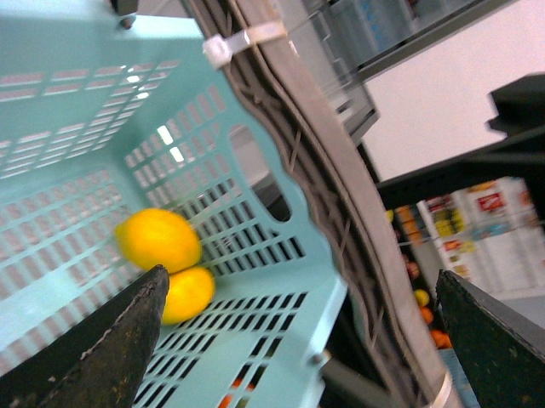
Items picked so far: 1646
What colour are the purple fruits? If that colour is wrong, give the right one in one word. Yellow
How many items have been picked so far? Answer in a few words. 1646 items
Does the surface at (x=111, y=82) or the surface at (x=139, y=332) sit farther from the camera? the surface at (x=111, y=82)
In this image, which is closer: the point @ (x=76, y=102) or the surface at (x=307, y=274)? the point @ (x=76, y=102)
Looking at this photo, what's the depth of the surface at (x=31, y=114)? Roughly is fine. approx. 0.23 m
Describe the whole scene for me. A pale teal plastic basket with slotted sides holds two yellow, rounded items and is next to a brownish rail with cables running along it. Dark gripper parts show at the edges of the view. In the blurry background there are colourful goods that look like a store display, along with a pale floor.
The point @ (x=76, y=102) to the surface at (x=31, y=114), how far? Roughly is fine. approx. 0.03 m
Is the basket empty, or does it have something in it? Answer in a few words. It has something in it.
